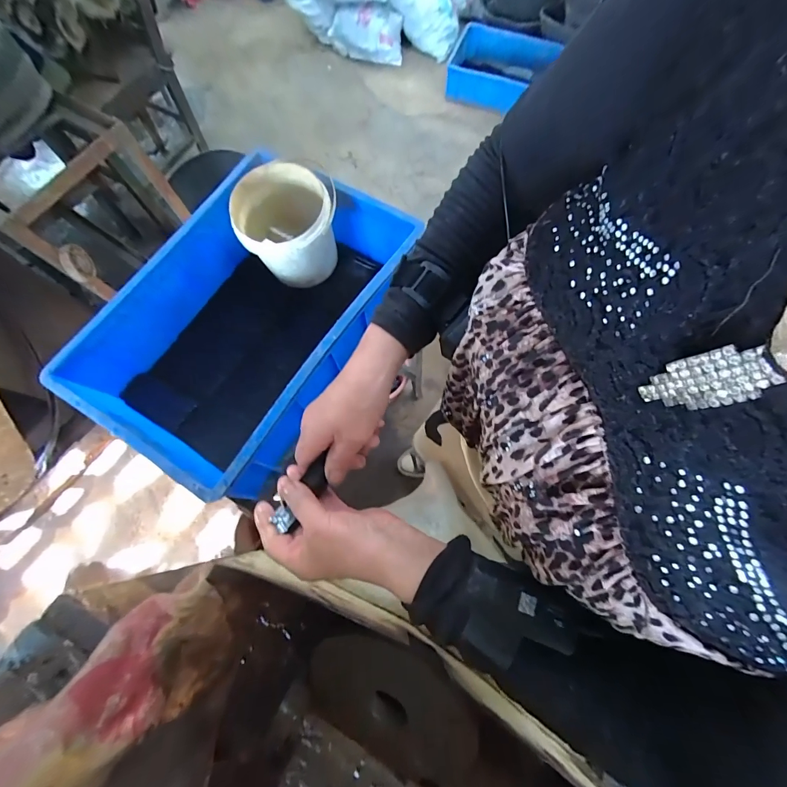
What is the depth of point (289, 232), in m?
0.571
